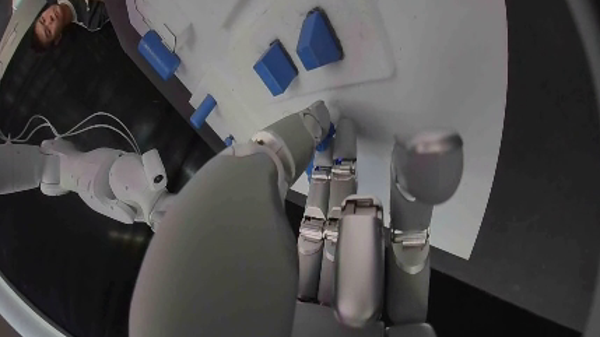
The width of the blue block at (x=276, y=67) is 2.0 centimeters.
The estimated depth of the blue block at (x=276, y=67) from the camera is 10.4 centimeters.
